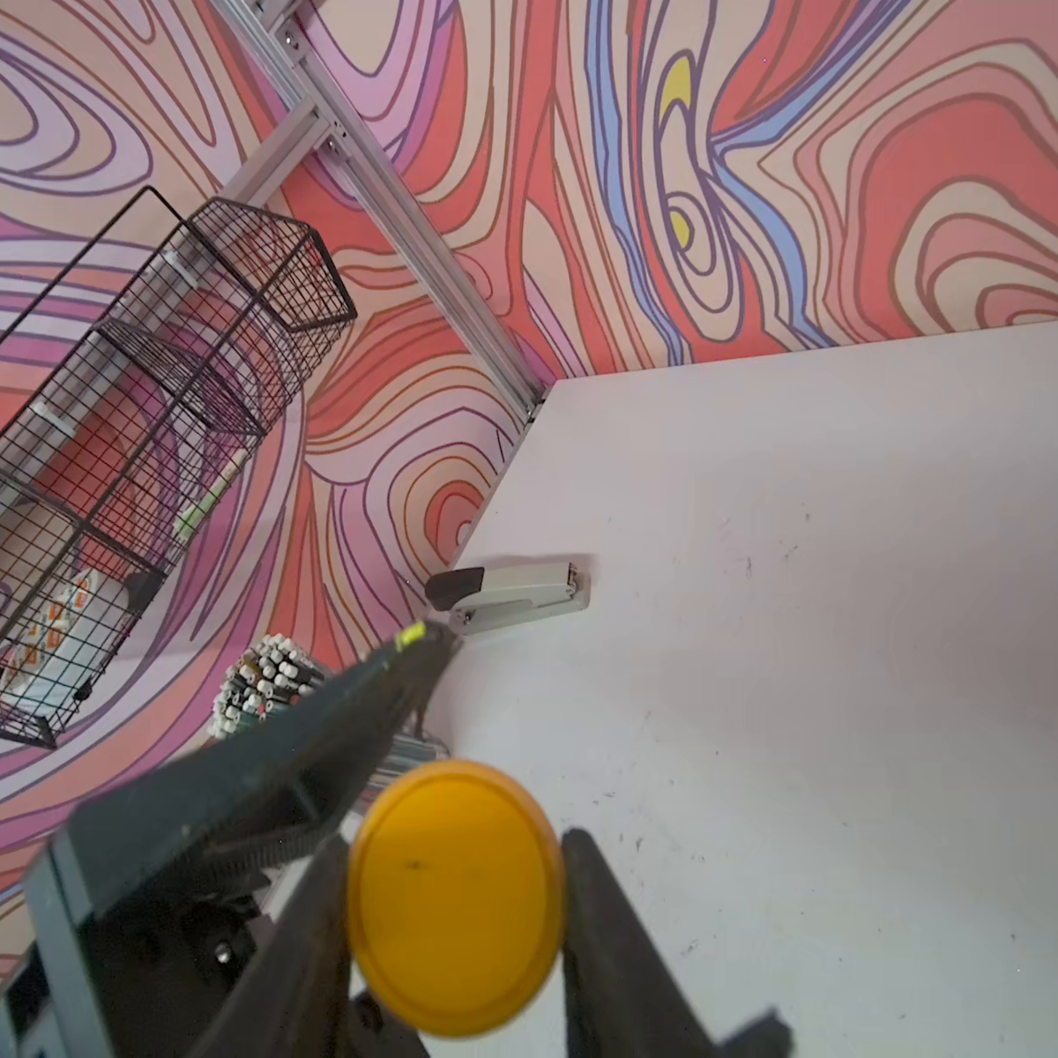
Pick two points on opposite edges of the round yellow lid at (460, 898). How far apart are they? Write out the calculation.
Actual size ~ 3.0 cm
Opposite edges: (348, 898), (562, 898)
Apparent size = 562 - 348 = 214 px
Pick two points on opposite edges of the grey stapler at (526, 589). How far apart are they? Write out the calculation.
Actual size ~ 15.0 cm
Opposite edges: (431, 606), (586, 580)
Apparent size = sqrt((586 - 431)**2 + (606 - 580)**2) = 157 px
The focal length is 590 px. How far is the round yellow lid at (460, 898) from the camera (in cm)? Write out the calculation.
Depth = focal length * actual size / apparent size = 590 * 3.0 / 214 = 8.3 cm
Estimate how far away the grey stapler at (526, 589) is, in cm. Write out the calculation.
Depth = focal length * actual size / apparent size = 590 * 15.0 / 157 = 56.4 cm
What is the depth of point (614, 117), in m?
0.46
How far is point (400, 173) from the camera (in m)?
0.62
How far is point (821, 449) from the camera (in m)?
0.45
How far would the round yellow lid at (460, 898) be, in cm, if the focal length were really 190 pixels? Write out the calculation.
Depth = focal length * actual size / apparent size = 190 * 3.0 / 214 = 2.7 cm
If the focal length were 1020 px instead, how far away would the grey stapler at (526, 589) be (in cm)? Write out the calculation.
Depth = focal length * actual size / apparent size = 1020 * 15.0 / 157 = 97.5 cm
